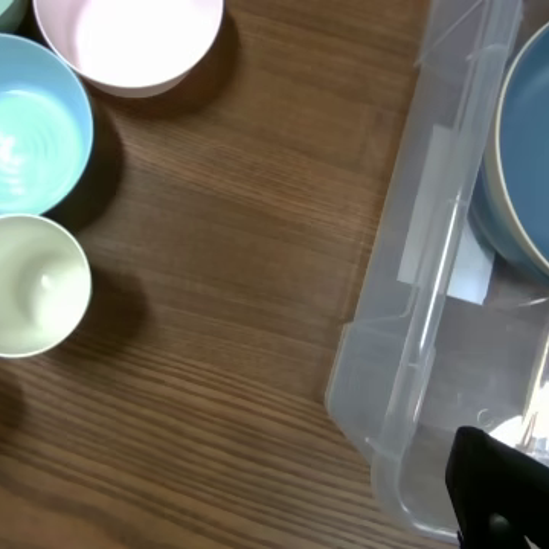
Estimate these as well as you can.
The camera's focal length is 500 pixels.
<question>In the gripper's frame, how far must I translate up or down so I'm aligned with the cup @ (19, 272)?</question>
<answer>72 mm down</answer>
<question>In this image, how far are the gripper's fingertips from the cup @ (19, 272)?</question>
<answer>275 mm</answer>
